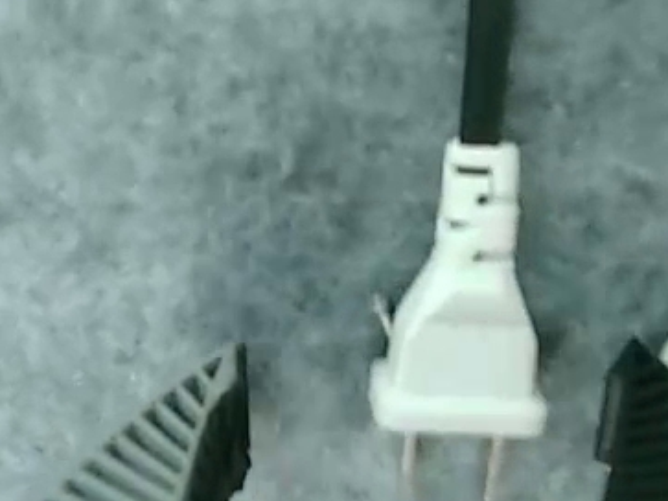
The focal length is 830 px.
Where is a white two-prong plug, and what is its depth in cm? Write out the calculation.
Location: (457, 371)
Opposite edges: (387, 330), (528, 315)
Apparent size = sqrt((528 - 387)^2 + (330 - 315)^2) = 142 px
Physical size ≈ 2.0 cm
Depth = focal length * physical size / apparent size = 830 * 2.0 / 142 = 11.7 cm
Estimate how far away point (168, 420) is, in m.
0.105
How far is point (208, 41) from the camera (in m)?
0.107
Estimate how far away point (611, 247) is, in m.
0.118
